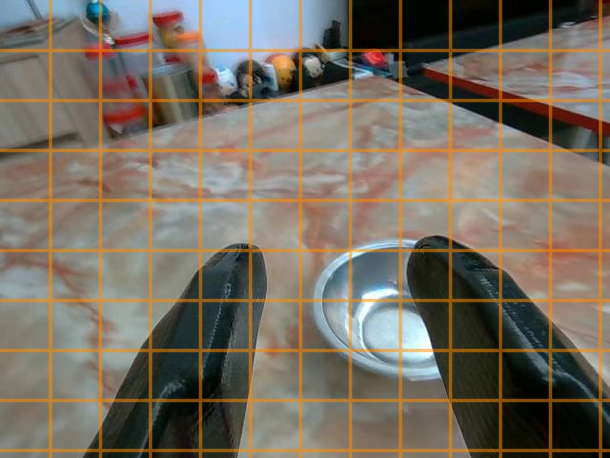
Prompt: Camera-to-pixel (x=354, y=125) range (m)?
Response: The camera is separated from pixel (x=354, y=125) by 0.642 metres.

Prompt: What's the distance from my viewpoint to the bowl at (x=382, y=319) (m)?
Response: The estimated depth of the bowl at (x=382, y=319) from the camera is 0.298 metres.

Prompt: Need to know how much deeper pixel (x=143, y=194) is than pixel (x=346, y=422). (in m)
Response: In this image, pixel (x=143, y=194) is behind pixel (x=346, y=422) by roughly 0.294 metres.

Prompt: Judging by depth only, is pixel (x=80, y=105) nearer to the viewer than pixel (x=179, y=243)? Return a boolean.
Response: False

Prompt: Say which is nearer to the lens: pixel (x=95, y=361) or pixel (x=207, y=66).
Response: Looking at pixel (x=95, y=361) and pixel (x=207, y=66), what sits nearer the lens is pixel (x=95, y=361).

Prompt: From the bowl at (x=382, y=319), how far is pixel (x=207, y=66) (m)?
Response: A string stretched from the bowl at (x=382, y=319) to pixel (x=207, y=66) would measure 1.175 metres.

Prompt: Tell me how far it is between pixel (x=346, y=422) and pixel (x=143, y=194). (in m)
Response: The distance from pixel (x=346, y=422) to pixel (x=143, y=194) is 0.429 metres.

